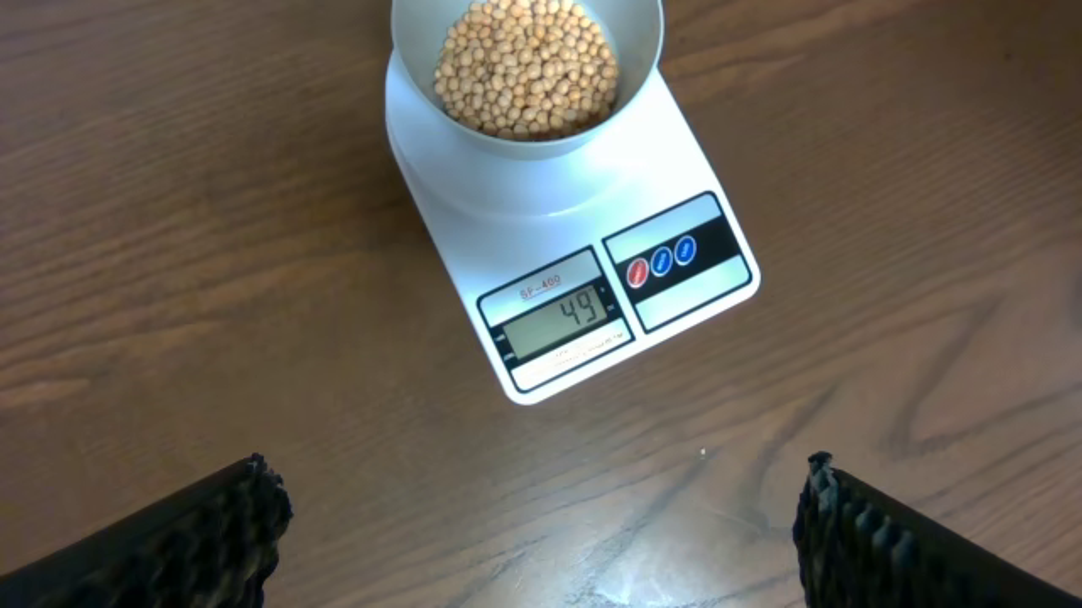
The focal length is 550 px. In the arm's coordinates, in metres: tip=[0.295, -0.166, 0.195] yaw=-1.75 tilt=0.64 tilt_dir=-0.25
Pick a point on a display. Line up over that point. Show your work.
Display: pixel (572, 313)
Going straight down, the gripper lands at: (523, 436)
Offset right in the picture ~ 0.024 m
Offset up in the picture ~ 0.064 m
Picture right, in the arm's axes = (cos(yaw), sin(yaw)) = (cos(-1.75), sin(-1.75)) = (-0.178, -0.984)
Picture up, in the arm's axes = (-sin(yaw), cos(yaw)) = (0.984, -0.178)
Move = offset right * picture right + offset up * picture up = 0.024 * (-0.178, -0.984) + 0.064 * (0.984, -0.178) = (0.059, -0.035) m
New position = tip + move = (0.295, -0.166) + (0.059, -0.035) = (0.354, -0.201) m
Distance to move = sqrt(0.059**2 + (-0.035)**2) = 0.069 m
Already lined up (within 0.02 m)? 0.069 >= 0.02, so no
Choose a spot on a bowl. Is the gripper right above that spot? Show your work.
Bowl: pixel (636, 31)
Going straight down, the gripper lands at: (523, 436)
Offset right in the picture ~ 0.050 m
Offset up in the picture ~ 0.194 m
Picture right, in the arm's axes = (cos(yaw), sin(yaw)) = (cos(-1.75), sin(-1.75)) = (-0.178, -0.984)
Picture up, in the arm's axes = (-sin(yaw), cos(yaw)) = (0.984, -0.178)
Move = offset right * picture right + offset up * picture up = 0.050 * (-0.178, -0.984) + 0.194 * (0.984, -0.178) = (0.182, -0.084) m
New position = tip + move = (0.295, -0.166) + (0.182, -0.084) = (0.477, -0.250) m
Distance to move = sqrt(0.182**2 + (-0.084)**2) = 0.200 m
Lined up (within 0.02 m)? 0.200 >= 0.02, so no
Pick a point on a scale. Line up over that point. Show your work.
Scale: pixel (592, 244)
Going straight down, the gripper lands at: (523, 436)
Offset right in the picture ~ 0.035 m
Offset up in the picture ~ 0.101 m
Picture right, in the arm's axes = (cos(yaw), sin(yaw)) = (cos(-1.75), sin(-1.75)) = (-0.178, -0.984)
Picture up, in the arm's axes = (-sin(yaw), cos(yaw)) = (0.984, -0.178)
Move = offset right * picture right + offset up * picture up = 0.035 * (-0.178, -0.984) + 0.101 * (0.984, -0.178) = (0.093, -0.052) m
New position = tip + move = (0.295, -0.166) + (0.093, -0.052) = (0.388, -0.218) m
Distance to move = sqrt(0.093**2 + (-0.052)**2) = 0.107 m
Already lined up (within 0.02 m)? 0.107 >= 0.02, so no
